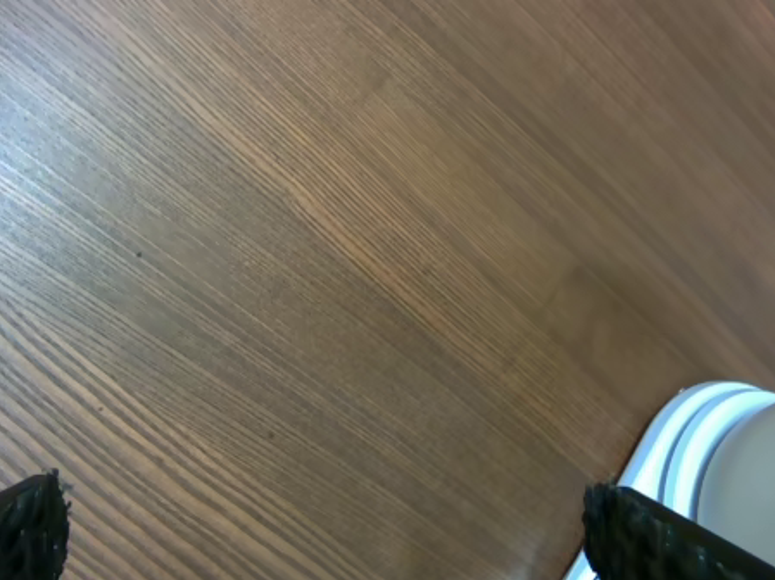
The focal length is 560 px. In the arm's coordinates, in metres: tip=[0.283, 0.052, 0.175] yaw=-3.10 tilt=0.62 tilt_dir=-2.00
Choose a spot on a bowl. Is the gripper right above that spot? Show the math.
Bowl: pixel (755, 480)
Going straight down, the gripper lands at: (215, 414)
Error right in the image ≈ 0.266 m
Error up in the image ≈ -0.032 m
Image right, in the arm's axes = (cos(yaw), sin(yaw)) = (cos(-3.10), sin(-3.10)) = (-0.999, -0.042)
Image up, in the arm's axes = (-sin(yaw), cos(yaw)) = (0.042, -0.999)
Move = error right · image right + error up · image up = 0.266 · (-0.999, -0.042) + (-0.032) · (0.042, -0.999) = (-0.267, 0.021) m
Goal = tip + move = (0.283, 0.052) + (-0.267, 0.021) = (0.016, 0.073) m
Length of the move = √((-0.267)² + 0.021²) = 0.268 m
Lined up (within 0.02 m)? 0.268 ≥ 0.02, so no
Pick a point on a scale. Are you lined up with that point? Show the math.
Scale: pixel (711, 406)
Going straight down, the gripper lands at: (215, 414)
Error right in the image ≈ 0.296 m
Error up in the image ≈ 0.003 m
Image right, in the arm's axes = (cos(yaw), sin(yaw)) = (cos(-3.10), sin(-3.10)) = (-0.999, -0.042)
Image up, in the arm's axes = (-sin(yaw), cos(yaw)) = (0.042, -0.999)
Move = error right · image right + error up · image up = 0.296 · (-0.999, -0.042) + 0.003 · (0.042, -0.999) = (-0.296, -0.015) m
Goal = tip + move = (0.283, 0.052) + (-0.296, -0.015) = (-0.013, 0.037) m
Length of the move = √((-0.296)² + (-0.015)²) = 0.296 m
Lined up (within 0.02 m)? 0.296 ≥ 0.02, so no
